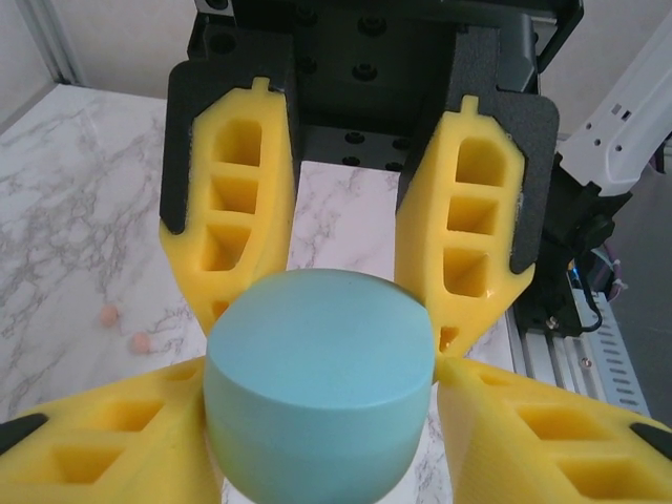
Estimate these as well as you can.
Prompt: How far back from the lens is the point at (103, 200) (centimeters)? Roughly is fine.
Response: 52 cm or so.

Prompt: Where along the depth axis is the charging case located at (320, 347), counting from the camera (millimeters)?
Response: Its depth is about 66 mm.

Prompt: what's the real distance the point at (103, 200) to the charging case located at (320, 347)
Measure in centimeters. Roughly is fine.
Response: roughly 55 cm

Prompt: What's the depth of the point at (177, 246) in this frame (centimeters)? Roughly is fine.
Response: Somewhere near 9 cm.

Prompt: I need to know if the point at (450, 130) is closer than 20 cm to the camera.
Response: yes

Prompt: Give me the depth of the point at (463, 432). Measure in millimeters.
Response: It's roughly 75 mm from the lens.

